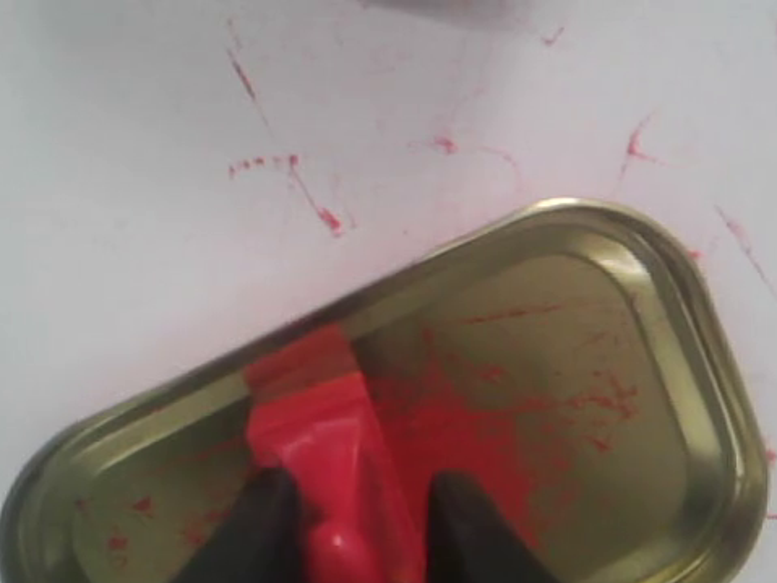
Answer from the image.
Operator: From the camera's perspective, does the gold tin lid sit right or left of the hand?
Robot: Right.
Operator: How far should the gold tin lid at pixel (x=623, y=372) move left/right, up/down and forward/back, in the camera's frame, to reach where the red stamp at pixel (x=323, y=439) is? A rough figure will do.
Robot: 0.06 meters to the left, 0.01 meters down, 0.03 meters back.
